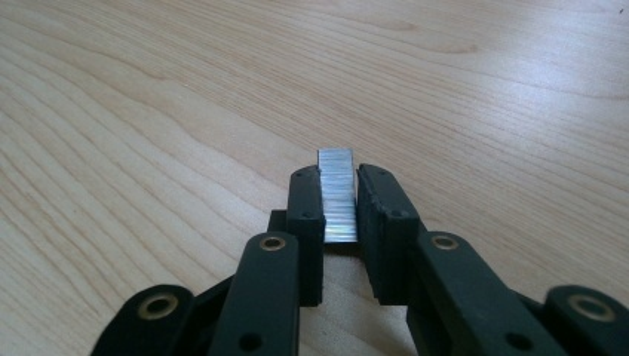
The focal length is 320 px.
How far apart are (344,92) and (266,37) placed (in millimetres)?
57

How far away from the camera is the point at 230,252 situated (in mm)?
109

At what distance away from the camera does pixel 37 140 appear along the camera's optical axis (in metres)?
0.139

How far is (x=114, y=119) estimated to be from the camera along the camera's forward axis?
0.143 m

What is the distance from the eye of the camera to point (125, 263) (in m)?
0.108

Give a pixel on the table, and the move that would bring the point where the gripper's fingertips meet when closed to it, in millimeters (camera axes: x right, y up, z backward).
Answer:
[147,111], offset (-83, 36, -32)

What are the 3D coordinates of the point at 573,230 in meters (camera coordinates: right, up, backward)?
(0.087, -0.018, -0.107)

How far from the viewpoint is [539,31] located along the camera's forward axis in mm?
161

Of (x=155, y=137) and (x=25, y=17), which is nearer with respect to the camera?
(x=155, y=137)

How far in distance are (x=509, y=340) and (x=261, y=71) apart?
142mm

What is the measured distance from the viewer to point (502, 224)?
0.110 meters

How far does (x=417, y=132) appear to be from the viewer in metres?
0.132

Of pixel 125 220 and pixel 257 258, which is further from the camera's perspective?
pixel 125 220

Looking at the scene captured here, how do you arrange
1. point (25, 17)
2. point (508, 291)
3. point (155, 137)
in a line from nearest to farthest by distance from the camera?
1. point (508, 291)
2. point (155, 137)
3. point (25, 17)

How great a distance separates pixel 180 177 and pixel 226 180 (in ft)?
0.061

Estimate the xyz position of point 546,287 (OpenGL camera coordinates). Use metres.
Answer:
(0.072, -0.034, -0.098)

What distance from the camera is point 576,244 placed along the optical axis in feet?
0.344

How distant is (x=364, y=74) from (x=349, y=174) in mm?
72
